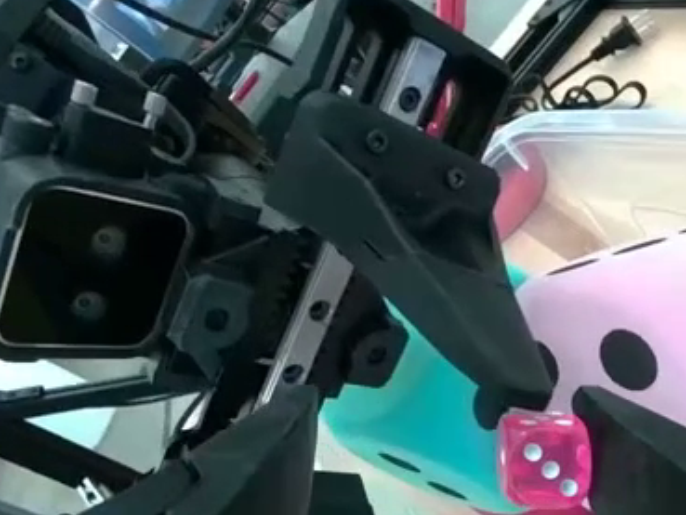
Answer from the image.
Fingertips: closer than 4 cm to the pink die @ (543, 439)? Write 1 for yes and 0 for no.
1
